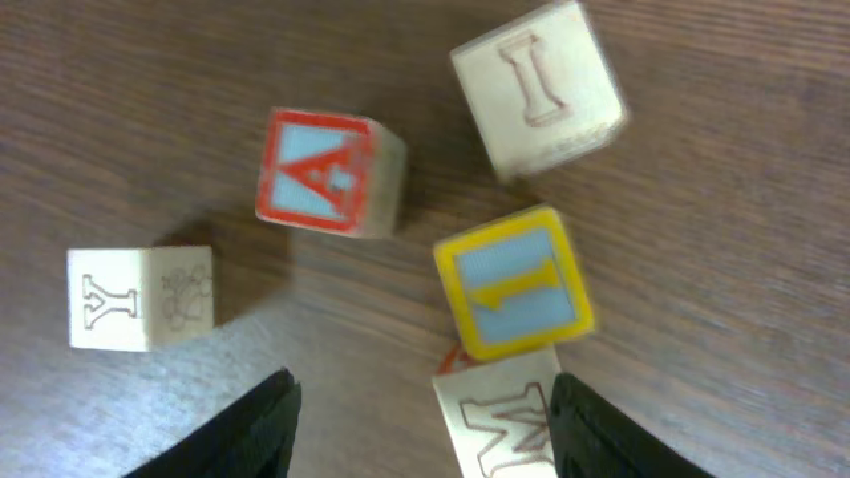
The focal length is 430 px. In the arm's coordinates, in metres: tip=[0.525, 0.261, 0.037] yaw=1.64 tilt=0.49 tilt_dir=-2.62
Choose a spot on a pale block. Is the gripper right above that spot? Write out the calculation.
Pale block: pixel (140, 290)
Spot straight below the gripper: (430, 381)
Error right in the picture: about -0.087 m
Error up in the picture: about 0.019 m
Picture right, in the arm's axes = (cos(yaw), sin(yaw)) = (cos(1.64), sin(1.64)) = (-0.069, 0.998)
Picture up, in the arm's axes = (-sin(yaw), cos(yaw)) = (-0.998, -0.069)
Move = error right * picture right + error up * picture up = -0.087 * (-0.069, 0.998) + 0.019 * (-0.998, -0.069) = (-0.013, -0.088) m
Target = tip + move = (0.525, 0.261) + (-0.013, -0.088) = (0.512, 0.173) m
Distance to move = sqrt((-0.013)^2 + (-0.088)^2) = 0.089 m
Lined up (within 0.02 m)? 0.089 >= 0.02, so no
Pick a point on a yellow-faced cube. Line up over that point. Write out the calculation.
Yellow-faced cube: pixel (506, 263)
Spot straight below the gripper: (430, 381)
Error right in the picture: about 0.018 m
Error up in the picture: about 0.030 m
Picture right, in the arm's axes = (cos(yaw), sin(yaw)) = (cos(1.64), sin(1.64)) = (-0.069, 0.998)
Picture up, in the arm's axes = (-sin(yaw), cos(yaw)) = (-0.998, -0.069)
Move = error right * picture right + error up * picture up = 0.018 * (-0.069, 0.998) + 0.030 * (-0.998, -0.069) = (-0.031, 0.016) m
Target = tip + move = (0.525, 0.261) + (-0.031, 0.016) = (0.494, 0.277) m
Distance to move = sqrt((-0.031)^2 + 0.016^2) = 0.035 m
Lined up already (within 0.02 m)? 0.035 >= 0.02, so no
